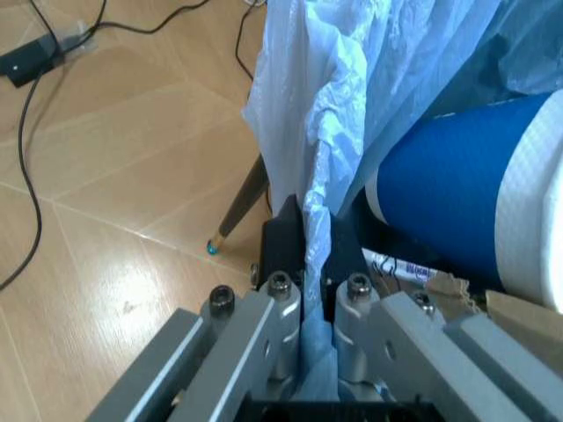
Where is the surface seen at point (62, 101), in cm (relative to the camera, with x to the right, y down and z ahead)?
(-57.1, -21.9, 73.6)

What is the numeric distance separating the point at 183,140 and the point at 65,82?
0.316 metres

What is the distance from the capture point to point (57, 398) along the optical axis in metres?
0.589

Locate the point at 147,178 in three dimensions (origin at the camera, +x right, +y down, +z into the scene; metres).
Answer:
(-0.361, -0.072, 0.770)

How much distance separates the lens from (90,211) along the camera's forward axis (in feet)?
2.288

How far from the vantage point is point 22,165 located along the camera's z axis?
66.7 cm

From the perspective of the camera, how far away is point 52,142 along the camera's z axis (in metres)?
0.703

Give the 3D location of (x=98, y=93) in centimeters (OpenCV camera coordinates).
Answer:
(-50.0, -24.7, 77.6)

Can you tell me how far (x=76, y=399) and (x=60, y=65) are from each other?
63.4 centimetres

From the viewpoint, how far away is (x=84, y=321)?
639 millimetres

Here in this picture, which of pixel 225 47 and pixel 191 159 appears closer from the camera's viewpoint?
pixel 191 159

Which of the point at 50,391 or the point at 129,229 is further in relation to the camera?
the point at 129,229

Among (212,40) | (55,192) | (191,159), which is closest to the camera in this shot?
(55,192)

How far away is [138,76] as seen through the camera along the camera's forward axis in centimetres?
83.2

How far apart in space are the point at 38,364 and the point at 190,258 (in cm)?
34.8

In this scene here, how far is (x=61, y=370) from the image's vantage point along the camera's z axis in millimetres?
602

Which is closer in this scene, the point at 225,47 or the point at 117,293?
the point at 117,293

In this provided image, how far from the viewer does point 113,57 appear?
0.817 metres

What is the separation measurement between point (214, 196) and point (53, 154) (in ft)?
1.310

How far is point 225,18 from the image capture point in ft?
3.309

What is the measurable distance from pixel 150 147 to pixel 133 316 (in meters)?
0.345

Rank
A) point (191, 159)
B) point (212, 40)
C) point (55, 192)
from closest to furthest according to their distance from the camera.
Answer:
point (55, 192)
point (191, 159)
point (212, 40)

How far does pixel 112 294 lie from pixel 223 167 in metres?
0.387
